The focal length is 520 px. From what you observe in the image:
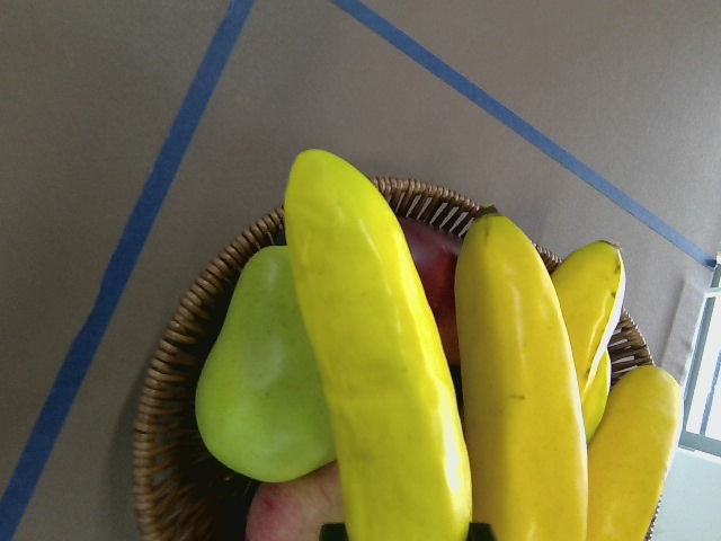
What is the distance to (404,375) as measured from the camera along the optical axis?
0.139 meters

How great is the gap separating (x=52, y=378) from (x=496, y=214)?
0.198 metres

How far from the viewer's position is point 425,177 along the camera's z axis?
29.8 cm

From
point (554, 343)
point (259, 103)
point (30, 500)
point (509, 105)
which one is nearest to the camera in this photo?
point (554, 343)

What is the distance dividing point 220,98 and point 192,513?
186mm

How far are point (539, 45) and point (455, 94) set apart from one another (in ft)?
0.255

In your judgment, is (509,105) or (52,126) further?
(509,105)

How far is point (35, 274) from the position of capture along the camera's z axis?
214mm

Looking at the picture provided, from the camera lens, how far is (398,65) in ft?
0.949

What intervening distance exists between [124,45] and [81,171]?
0.059m

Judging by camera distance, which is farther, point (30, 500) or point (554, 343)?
point (30, 500)

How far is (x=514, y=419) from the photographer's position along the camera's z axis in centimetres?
17.9

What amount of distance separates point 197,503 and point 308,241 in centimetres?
13.8

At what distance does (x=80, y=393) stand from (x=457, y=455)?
168 mm

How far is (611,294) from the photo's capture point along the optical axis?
0.236 metres

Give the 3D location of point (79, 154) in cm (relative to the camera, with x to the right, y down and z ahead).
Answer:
(-12.0, -4.8, 22.1)

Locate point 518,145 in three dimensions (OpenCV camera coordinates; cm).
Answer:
(10.0, -7.7, 32.8)

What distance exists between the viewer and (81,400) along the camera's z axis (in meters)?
0.222

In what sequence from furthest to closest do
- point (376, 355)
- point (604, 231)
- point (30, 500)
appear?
point (604, 231) > point (30, 500) > point (376, 355)

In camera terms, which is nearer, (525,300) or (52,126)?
(525,300)

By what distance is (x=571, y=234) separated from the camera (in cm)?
34.9

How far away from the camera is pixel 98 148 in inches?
8.82

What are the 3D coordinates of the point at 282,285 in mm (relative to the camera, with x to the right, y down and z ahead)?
(-30, 6, 196)
